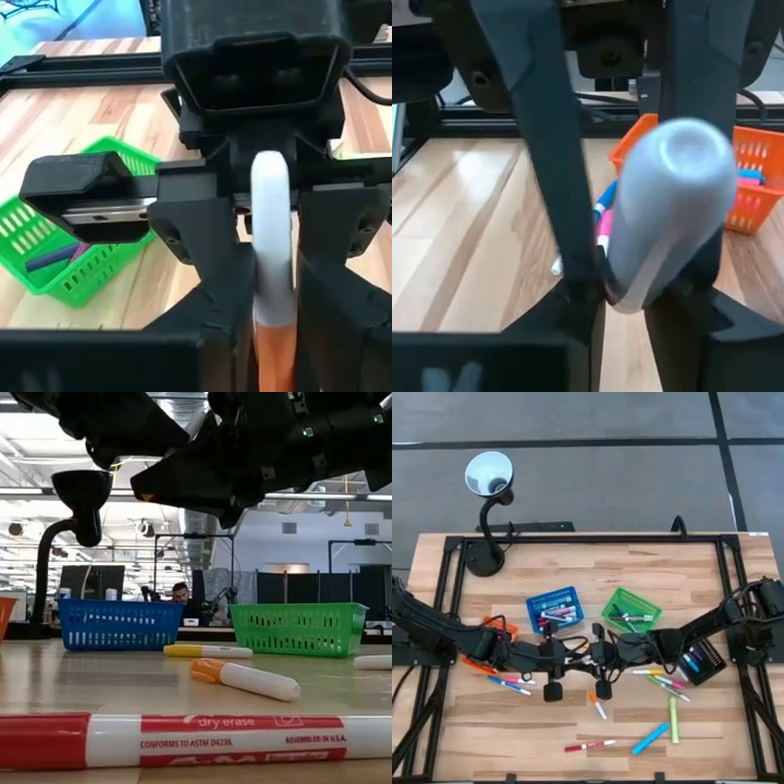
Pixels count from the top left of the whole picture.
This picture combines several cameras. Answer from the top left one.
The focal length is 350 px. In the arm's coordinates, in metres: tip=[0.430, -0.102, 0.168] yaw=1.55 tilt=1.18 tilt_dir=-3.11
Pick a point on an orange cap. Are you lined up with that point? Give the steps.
Orange cap: pixel (275, 357)
Going straight down, the gripper lands at: (277, 261)
Gap right in the picture ~ -0.003 m
Gap up in the picture ~ -0.024 m
Picture right, in the arm's axes = (cos(yaw), sin(yaw)) = (cos(1.55), sin(1.55)) = (0.021, 1.000)
Picture up, in the arm's axes = (-sin(yaw), cos(yaw)) = (-1.000, 0.021)
Move = gap right * picture right + gap up * picture up = -0.003 * (0.021, 1.000) + (-0.024) * (-1.000, 0.021) = (0.024, -0.004) m
New position = tip + move = (0.430, -0.102) + (0.024, -0.004) = (0.454, -0.106) m
Distance to move = sqrt(0.024**2 + (-0.004)**2) = 0.024 m
Lined up (within 0.02 m)? 0.024 >= 0.02, so no
